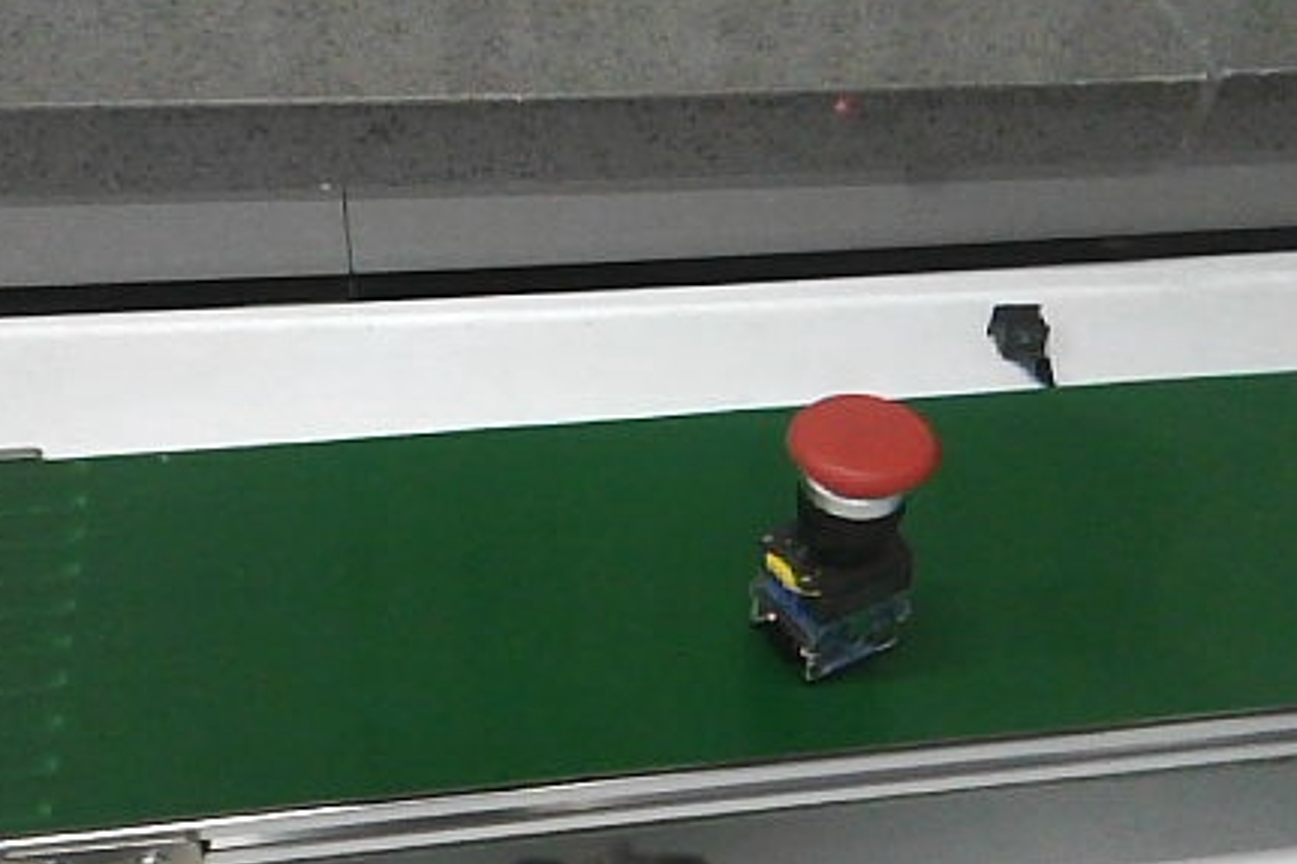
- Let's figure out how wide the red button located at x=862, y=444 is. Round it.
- Around 4 centimeters across.
